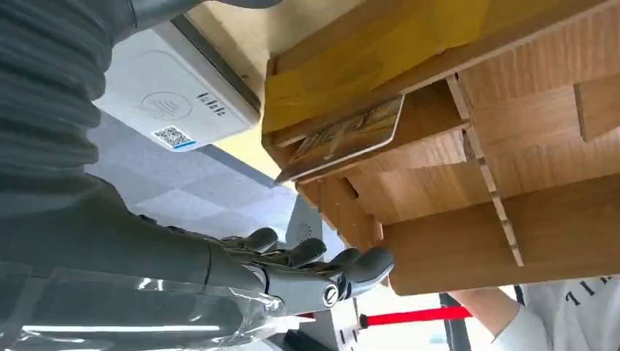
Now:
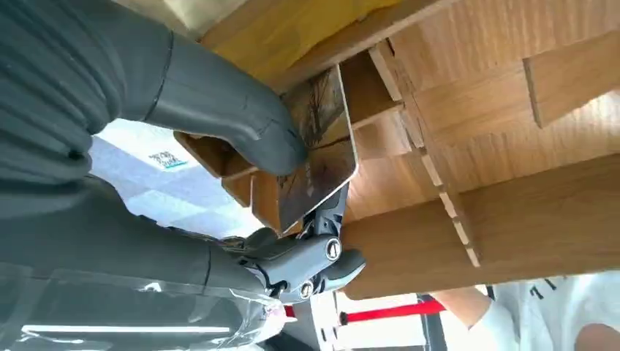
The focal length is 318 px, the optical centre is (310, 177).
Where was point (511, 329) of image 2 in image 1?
[543, 337]
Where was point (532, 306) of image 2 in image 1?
[568, 312]
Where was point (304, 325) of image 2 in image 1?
[323, 327]
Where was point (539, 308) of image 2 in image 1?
[575, 314]
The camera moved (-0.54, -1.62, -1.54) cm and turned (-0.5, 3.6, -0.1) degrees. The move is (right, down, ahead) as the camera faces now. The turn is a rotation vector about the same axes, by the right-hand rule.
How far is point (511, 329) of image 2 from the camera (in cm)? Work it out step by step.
Match in image 1: (543, 337)
Lens distortion: small
Corrected for the turn = (543, 337) rotated by (0.5, -3.6, 0.1) degrees = (512, 327)
Disparity in y = 327 - 329 = -2 px, too small to triangulate
Depth by eye ≈ 68.6 cm
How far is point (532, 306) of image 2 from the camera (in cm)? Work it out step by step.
Match in image 1: (568, 312)
Lens distortion: small
Corrected for the turn = (568, 312) rotated by (0.5, -3.6, 0.1) degrees = (535, 303)
Disparity in x = 535 - 532 = 3 px, too small to triangulate
Depth by eye ≈ 67.4 cm
